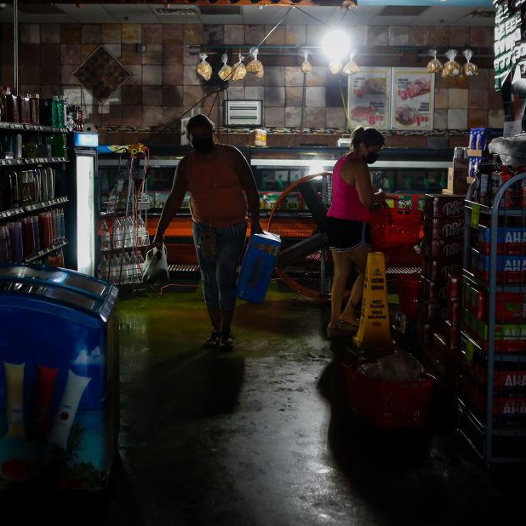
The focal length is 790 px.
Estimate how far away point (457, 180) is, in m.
6.609
